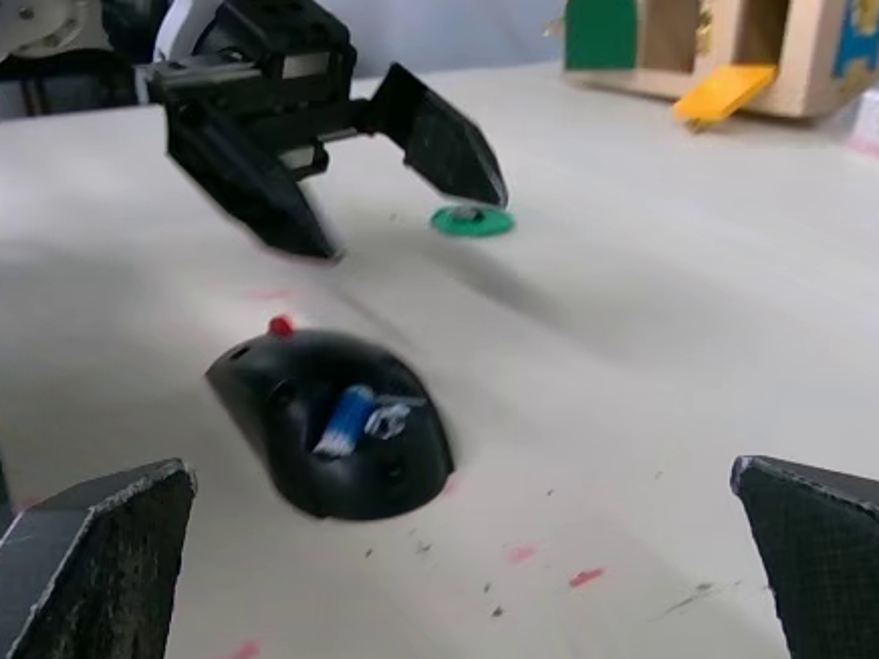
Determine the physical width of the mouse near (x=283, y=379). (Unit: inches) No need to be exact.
About 2 in.
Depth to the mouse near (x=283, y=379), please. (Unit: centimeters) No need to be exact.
Depth: 27 cm.
